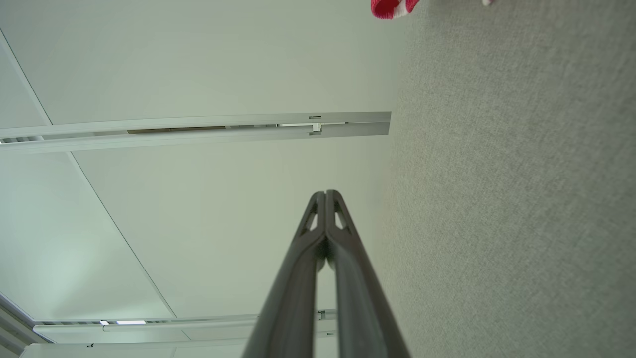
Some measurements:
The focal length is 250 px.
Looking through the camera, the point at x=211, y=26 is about 578 mm away.
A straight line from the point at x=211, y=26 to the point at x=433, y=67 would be 559 mm long.
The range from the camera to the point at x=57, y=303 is 1226 mm.
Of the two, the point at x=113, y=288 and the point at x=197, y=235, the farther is the point at x=113, y=288.
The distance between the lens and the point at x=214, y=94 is 665 mm.
